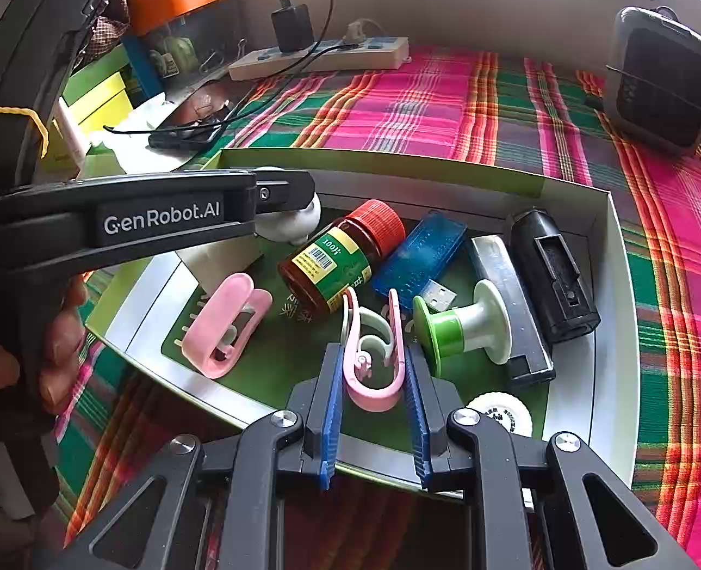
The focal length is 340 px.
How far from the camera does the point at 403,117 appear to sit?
0.256 meters

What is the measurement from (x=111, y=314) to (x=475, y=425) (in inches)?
6.93

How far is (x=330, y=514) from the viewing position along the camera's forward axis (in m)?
0.107

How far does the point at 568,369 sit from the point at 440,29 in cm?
48.9

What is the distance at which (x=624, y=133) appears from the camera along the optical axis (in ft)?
0.697

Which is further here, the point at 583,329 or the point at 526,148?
the point at 526,148

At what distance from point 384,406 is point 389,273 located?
61 mm

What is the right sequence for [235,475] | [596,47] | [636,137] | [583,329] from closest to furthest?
1. [235,475]
2. [583,329]
3. [636,137]
4. [596,47]

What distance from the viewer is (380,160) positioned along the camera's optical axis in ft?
0.559

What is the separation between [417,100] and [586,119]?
17.1cm

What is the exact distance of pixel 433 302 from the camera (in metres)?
0.143

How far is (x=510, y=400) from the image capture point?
10.2 cm

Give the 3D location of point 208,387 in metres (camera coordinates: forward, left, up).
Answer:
(0.142, 0.067, -0.048)

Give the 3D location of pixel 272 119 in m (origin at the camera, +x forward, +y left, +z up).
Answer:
(0.283, 0.076, 0.155)

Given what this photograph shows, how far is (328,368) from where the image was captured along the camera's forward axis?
103 millimetres

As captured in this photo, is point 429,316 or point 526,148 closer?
point 429,316

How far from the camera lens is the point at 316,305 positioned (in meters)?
0.143

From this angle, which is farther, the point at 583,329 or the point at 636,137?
the point at 636,137

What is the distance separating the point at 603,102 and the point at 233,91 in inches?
16.26

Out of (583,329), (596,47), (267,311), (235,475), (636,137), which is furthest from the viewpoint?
(596,47)

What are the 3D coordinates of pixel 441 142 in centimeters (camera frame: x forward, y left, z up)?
(22.5, -6.7, 10.5)

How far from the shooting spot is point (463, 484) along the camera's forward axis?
0.211ft

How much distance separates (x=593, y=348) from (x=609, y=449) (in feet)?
0.173
